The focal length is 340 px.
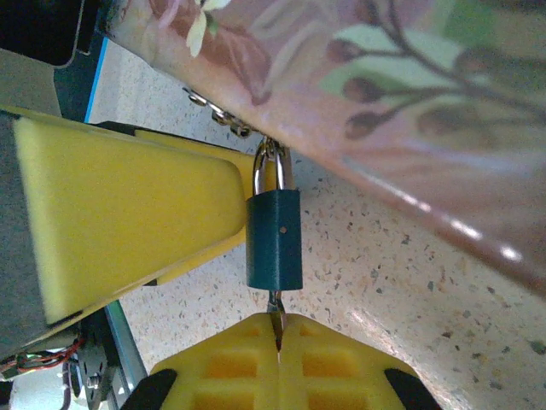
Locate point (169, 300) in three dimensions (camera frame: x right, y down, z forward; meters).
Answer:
(-0.077, 0.067, 0.244)

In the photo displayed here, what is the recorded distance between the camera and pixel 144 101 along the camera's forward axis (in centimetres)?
33.0

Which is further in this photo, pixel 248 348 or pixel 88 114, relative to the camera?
pixel 88 114

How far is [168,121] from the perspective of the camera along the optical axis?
0.281 meters

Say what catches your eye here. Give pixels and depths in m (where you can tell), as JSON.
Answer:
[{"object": "padlock", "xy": [274, 239], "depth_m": 0.087}, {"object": "pink tin", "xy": [401, 94]}, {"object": "key", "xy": [275, 306], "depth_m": 0.090}]

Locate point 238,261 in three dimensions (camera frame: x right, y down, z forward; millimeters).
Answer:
(-20, 30, 188)

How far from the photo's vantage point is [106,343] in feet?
1.042

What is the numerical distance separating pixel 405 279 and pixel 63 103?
0.615 metres

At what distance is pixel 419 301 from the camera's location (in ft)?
0.367

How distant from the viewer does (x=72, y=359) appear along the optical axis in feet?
1.232

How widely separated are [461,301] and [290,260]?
0.058m

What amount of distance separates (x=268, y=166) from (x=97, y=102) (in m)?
0.482

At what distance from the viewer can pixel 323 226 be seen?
0.478 ft

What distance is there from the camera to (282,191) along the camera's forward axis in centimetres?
9.0

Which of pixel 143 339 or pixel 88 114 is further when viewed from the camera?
pixel 88 114

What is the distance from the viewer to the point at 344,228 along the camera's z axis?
13.8cm

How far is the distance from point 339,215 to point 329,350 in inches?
2.97

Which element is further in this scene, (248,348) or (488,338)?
(488,338)
